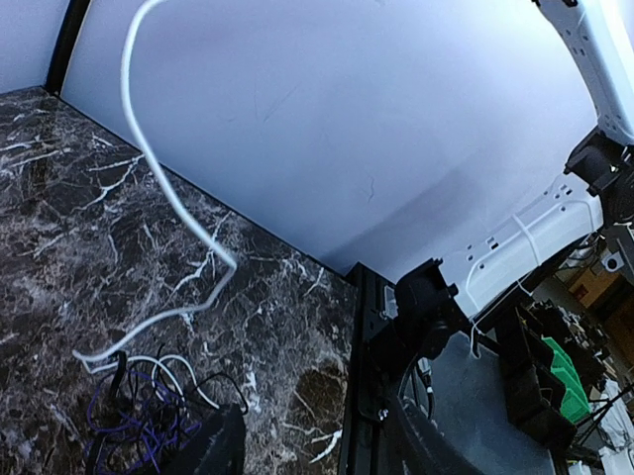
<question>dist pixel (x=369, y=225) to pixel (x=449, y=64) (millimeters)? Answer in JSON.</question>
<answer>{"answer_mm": 297}</answer>
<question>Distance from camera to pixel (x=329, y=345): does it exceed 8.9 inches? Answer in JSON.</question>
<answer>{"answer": true}</answer>
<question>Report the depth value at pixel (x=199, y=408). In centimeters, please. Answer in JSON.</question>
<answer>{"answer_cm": 25.8}</answer>
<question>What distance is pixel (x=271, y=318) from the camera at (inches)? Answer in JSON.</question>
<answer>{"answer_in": 15.5}</answer>
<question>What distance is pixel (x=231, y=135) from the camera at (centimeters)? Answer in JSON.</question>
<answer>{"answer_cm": 53.9}</answer>
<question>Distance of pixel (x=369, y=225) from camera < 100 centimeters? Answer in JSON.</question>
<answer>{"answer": true}</answer>
